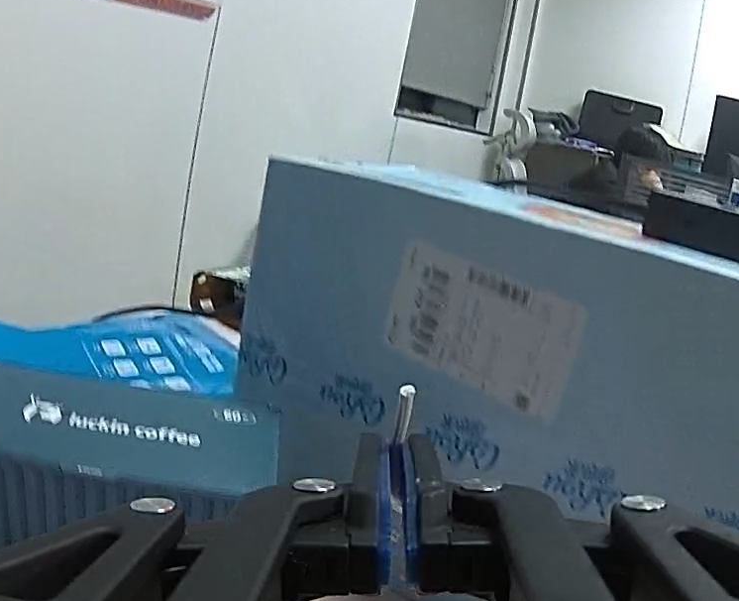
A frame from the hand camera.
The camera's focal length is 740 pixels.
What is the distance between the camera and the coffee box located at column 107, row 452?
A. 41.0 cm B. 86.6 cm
A
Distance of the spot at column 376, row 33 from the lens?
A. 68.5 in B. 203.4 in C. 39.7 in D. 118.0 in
D
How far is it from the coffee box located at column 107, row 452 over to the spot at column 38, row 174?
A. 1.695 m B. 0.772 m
A
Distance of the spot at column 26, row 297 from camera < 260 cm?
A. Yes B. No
A
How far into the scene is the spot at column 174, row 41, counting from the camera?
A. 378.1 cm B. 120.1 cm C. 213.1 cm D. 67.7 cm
C
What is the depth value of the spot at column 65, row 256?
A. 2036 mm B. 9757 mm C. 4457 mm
A
